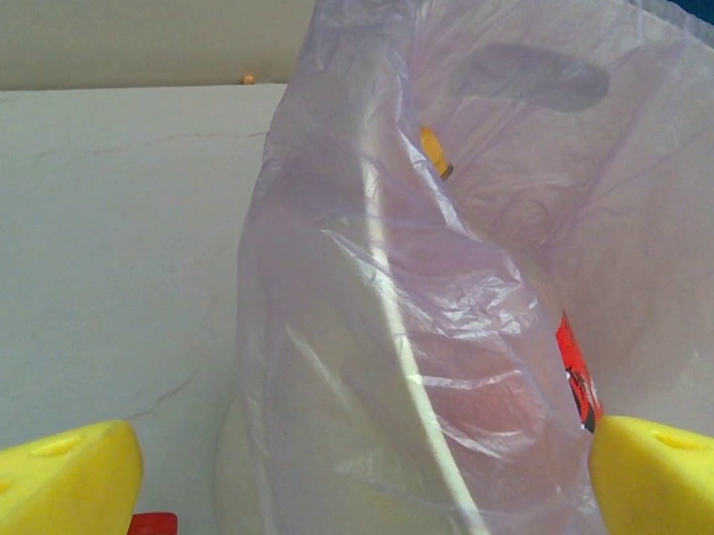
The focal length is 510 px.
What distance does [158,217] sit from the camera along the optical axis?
407mm

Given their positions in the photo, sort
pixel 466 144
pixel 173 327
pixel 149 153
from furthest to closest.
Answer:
pixel 149 153
pixel 173 327
pixel 466 144

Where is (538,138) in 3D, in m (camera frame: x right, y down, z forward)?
(0.088, -0.063, 0.246)

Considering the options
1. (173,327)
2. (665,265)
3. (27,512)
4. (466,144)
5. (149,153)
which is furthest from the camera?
(149,153)

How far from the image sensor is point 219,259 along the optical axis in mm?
411

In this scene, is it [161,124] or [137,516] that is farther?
[161,124]

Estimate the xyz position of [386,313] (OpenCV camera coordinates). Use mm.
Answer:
(4, 7, 77)

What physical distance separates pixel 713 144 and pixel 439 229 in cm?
21.1

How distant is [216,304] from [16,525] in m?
0.33

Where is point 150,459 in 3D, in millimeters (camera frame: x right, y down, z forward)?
(-131, 122, 323)

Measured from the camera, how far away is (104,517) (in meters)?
0.08

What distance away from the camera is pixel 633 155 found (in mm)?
248

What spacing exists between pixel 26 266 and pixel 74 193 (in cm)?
7.0

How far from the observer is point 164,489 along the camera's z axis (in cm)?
31.8

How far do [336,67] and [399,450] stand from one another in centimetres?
8.4

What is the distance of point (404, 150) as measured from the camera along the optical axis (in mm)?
95

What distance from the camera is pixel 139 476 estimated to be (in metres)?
0.10

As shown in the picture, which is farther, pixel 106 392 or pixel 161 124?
pixel 161 124

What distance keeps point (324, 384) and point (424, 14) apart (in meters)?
0.12

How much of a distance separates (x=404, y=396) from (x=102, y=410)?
12.24 inches

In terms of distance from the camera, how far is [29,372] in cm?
31.9

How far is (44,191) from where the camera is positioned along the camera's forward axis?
14.96 inches
